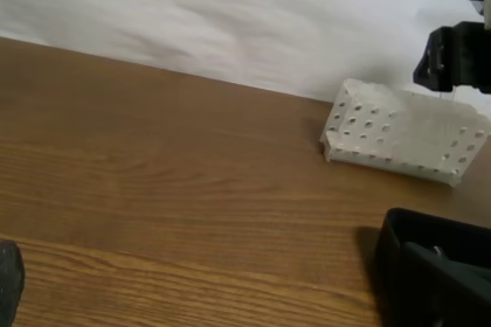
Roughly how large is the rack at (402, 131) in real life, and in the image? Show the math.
Actual size ≈ 18.4 cm
Edge pixels: (329, 117), (480, 148)
Size in pixels = √((480 − 329)² + (148 − 117)²) = 154 px
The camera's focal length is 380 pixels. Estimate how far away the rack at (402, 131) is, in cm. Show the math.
Depth = focal length × actual size ÷ size in pixels = 380 × 18.4 ÷ 154 = 45.4 cm
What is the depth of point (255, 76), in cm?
63.6
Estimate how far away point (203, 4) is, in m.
0.58
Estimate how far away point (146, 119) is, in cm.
48.7
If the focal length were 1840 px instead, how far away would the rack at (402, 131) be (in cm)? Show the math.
Depth = focal length × actual size ÷ size in pixels = 1840 × 18.4 ÷ 154 = 219.8 cm
